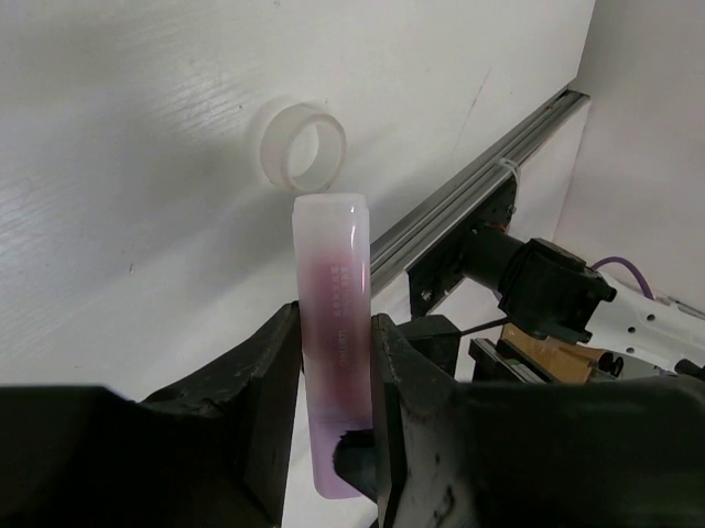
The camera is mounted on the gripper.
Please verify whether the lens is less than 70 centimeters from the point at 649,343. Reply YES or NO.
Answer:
YES
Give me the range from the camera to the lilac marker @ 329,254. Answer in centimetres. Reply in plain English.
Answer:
It's 13.9 centimeters away.
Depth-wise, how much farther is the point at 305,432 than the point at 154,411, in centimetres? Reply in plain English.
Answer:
Approximately 39.4 centimeters.
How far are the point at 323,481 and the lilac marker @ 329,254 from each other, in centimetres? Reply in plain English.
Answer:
Best guess: 8.8 centimeters.
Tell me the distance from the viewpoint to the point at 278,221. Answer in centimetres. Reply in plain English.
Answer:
27.6 centimeters or so.
